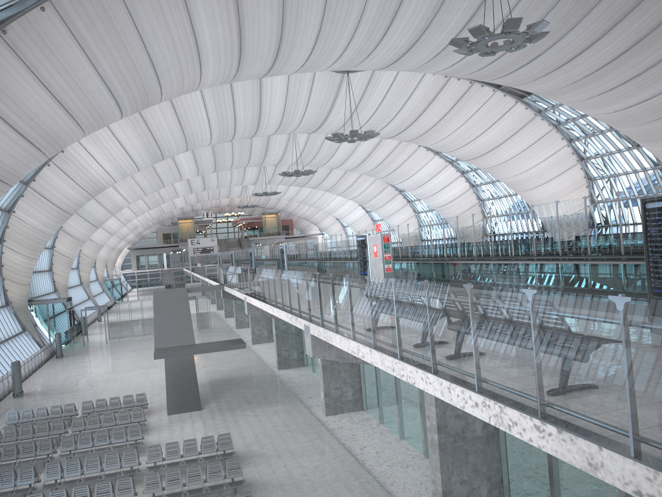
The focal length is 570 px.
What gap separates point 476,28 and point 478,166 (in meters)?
36.0

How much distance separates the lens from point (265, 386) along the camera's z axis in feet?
91.8

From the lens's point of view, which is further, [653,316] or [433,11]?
[433,11]

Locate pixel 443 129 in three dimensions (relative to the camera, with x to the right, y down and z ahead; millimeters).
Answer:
(9812, -10434, 50151)

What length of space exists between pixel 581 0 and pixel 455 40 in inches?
400

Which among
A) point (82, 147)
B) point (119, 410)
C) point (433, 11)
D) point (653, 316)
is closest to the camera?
point (653, 316)

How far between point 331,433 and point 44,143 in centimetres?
1820

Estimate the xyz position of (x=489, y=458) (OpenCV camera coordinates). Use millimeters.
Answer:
(3656, 4852, 13260)

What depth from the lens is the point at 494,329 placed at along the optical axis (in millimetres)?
5190

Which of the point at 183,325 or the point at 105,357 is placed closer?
the point at 183,325

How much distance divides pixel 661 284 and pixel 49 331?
48057 millimetres

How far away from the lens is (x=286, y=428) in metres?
21.1

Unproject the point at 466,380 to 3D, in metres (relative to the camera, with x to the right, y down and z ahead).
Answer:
(1.36, 1.33, 5.76)

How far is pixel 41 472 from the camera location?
17426 mm

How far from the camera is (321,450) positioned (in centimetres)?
1856

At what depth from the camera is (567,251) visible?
44.0ft

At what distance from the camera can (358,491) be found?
15.2m

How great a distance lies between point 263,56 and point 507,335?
26294 millimetres

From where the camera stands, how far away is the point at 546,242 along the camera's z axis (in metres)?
14.1

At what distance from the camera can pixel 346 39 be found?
29.0 meters

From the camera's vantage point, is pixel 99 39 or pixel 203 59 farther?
pixel 203 59

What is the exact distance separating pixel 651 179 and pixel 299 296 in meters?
43.1

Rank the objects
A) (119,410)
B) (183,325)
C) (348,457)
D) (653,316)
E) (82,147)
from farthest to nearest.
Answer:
(82,147) → (183,325) → (119,410) → (348,457) → (653,316)
